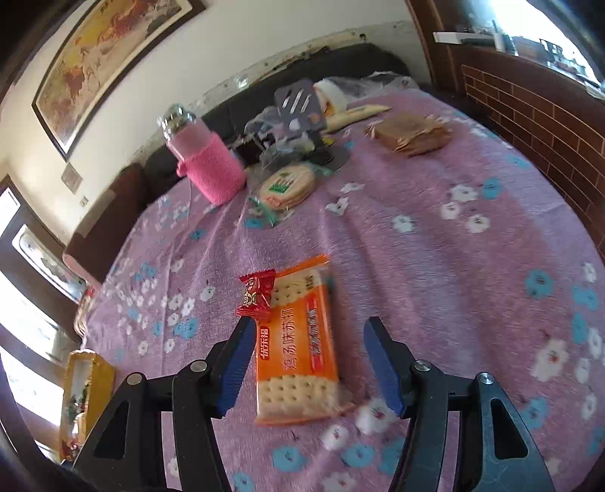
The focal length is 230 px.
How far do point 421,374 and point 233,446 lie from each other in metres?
0.154

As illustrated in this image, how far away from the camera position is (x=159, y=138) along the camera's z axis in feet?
4.306

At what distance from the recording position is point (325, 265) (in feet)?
0.591

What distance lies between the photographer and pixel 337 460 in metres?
0.103

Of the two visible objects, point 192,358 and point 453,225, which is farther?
point 192,358

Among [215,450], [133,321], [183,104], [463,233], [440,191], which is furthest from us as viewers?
[183,104]

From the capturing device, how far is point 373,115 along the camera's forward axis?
13.21 inches

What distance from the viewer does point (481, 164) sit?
170mm

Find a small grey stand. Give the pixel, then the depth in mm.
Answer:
[300, 103], 252 mm

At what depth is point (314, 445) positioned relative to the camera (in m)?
0.115

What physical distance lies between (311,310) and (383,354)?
0.078 m

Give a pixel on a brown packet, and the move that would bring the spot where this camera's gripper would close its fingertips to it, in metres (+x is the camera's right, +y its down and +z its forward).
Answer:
[410, 132], offset (0.114, -0.181, 0.088)

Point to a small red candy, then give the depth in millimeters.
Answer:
(256,295), 164 millimeters

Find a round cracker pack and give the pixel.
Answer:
(287, 186)

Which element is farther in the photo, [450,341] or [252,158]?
[252,158]

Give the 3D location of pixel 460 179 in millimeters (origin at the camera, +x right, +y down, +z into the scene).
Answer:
(143, -76, 176)

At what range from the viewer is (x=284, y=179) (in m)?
0.286

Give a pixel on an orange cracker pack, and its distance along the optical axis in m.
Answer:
[298, 340], 0.146 m

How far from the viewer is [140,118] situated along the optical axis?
3.776ft

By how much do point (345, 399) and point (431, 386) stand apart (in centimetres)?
7.7

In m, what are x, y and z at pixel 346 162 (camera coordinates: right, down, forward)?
(0.049, -0.124, 0.274)

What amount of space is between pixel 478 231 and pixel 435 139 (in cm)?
13.7
